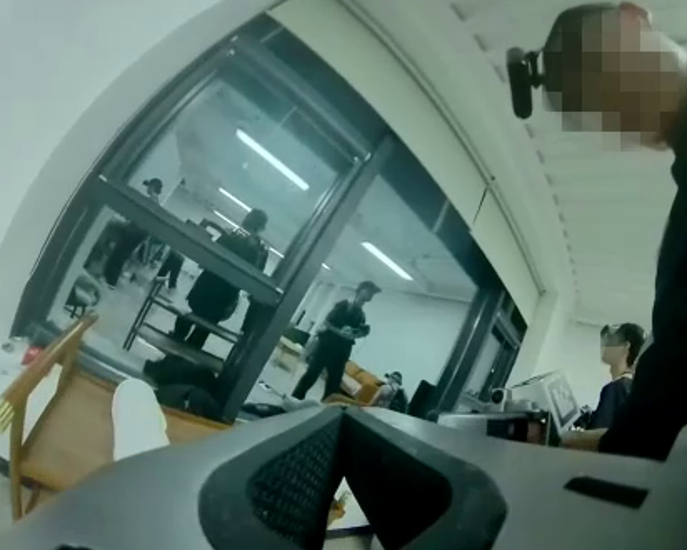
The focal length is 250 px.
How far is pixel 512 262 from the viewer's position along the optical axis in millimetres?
2086

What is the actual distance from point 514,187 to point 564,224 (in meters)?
0.895

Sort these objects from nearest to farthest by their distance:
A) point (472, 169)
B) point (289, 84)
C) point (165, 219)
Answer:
point (165, 219)
point (289, 84)
point (472, 169)

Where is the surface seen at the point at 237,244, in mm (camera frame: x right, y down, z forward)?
(-462, -138, 1049)

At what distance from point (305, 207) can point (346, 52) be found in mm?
851

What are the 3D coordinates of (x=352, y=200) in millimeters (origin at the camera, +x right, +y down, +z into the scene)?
(44, -354, 1175)

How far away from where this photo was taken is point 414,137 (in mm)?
1324

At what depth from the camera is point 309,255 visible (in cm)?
108.6

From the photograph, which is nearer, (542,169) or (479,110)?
(479,110)

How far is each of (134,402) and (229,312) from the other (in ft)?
2.445

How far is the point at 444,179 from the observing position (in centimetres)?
147.5

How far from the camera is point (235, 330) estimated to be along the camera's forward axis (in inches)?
44.47

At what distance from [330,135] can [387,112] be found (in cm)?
36.2

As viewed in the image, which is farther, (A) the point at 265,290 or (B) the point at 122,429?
(A) the point at 265,290

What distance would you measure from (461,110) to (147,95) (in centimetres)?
168.6

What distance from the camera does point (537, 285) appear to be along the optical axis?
255.3 centimetres

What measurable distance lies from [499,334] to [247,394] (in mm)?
2316

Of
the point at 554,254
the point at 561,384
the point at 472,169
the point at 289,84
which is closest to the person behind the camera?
the point at 561,384

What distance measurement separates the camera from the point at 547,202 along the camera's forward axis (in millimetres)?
1854

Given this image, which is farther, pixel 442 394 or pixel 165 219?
pixel 442 394

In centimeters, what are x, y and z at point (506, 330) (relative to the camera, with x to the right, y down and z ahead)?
(162.4, 54.3, 224.0)

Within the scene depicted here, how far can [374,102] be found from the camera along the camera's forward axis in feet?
3.820

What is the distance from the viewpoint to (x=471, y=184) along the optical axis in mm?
1644
